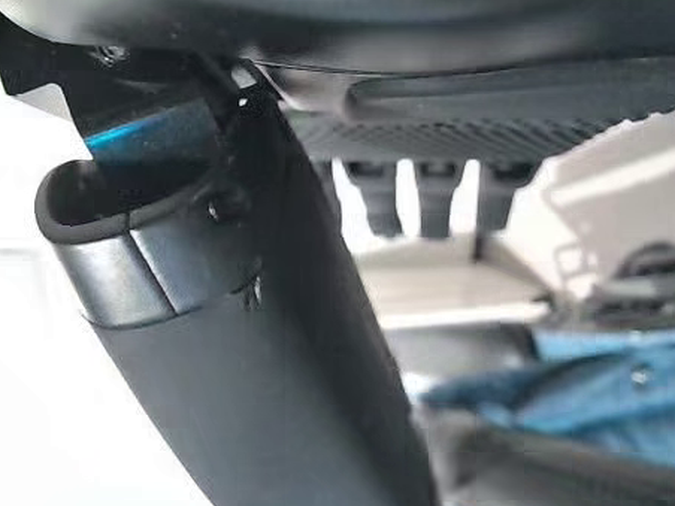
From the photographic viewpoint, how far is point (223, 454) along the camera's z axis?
7.1 centimetres

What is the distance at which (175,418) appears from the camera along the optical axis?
2.70 inches

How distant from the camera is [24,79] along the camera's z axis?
6.0cm

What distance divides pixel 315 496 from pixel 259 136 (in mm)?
60

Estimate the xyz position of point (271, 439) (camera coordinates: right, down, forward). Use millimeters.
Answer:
(-11, 30, 70)

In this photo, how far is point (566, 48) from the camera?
1.98 inches

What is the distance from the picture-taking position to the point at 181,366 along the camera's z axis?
0.212 ft

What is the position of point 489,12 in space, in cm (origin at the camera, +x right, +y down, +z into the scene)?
(1.5, -2.4, 4.6)

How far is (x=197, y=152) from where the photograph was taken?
0.058 meters

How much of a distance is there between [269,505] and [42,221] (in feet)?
0.185

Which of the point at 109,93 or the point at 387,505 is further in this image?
the point at 387,505

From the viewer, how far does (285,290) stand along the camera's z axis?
0.208 ft

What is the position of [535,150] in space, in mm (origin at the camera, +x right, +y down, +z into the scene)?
(38, -20, 86)

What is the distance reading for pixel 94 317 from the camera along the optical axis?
62mm

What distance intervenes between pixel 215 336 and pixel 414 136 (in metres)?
0.049

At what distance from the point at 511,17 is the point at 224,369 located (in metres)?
0.056

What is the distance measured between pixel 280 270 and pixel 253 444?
0.097ft

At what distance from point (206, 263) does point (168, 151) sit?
0.55 inches

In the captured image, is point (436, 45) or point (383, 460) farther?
point (383, 460)

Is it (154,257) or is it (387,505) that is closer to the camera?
(154,257)

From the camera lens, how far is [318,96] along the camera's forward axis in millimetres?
63
